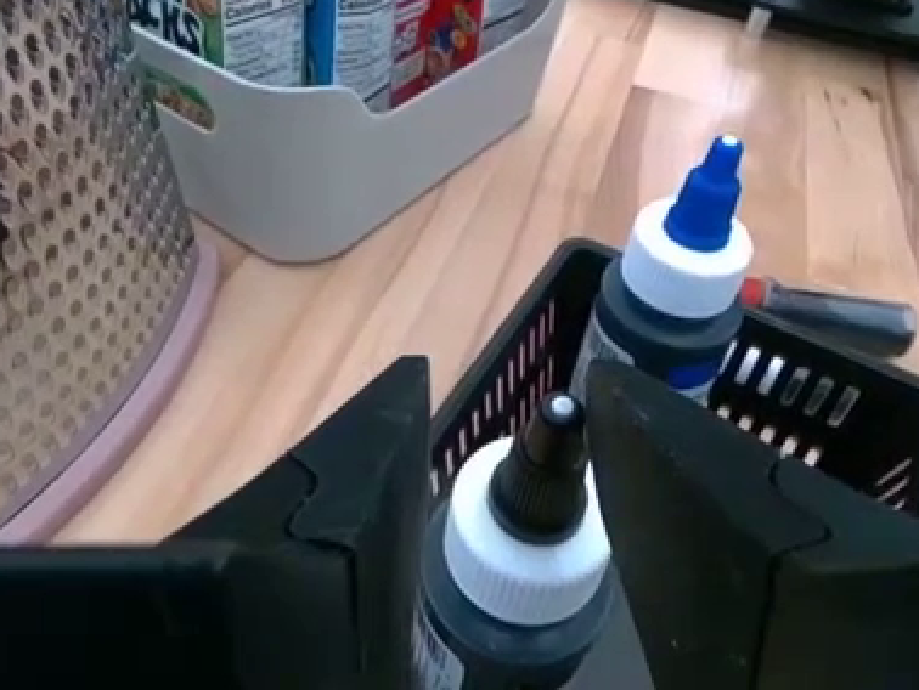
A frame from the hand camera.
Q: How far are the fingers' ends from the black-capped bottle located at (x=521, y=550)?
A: Around 0.027 m to the black-capped bottle located at (x=521, y=550).
